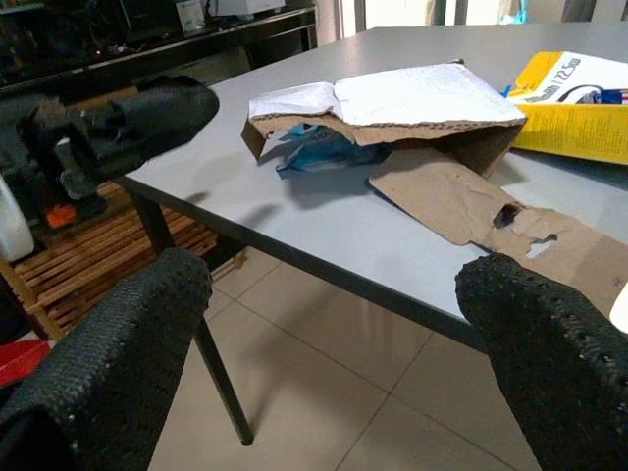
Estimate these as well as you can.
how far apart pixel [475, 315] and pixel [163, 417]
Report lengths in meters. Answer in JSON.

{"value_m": 0.072}

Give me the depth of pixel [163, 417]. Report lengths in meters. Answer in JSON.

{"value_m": 0.076}

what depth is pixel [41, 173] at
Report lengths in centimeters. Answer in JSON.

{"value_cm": 15.6}

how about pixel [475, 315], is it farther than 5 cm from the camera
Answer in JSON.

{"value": true}

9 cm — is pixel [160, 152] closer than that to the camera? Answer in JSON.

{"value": false}

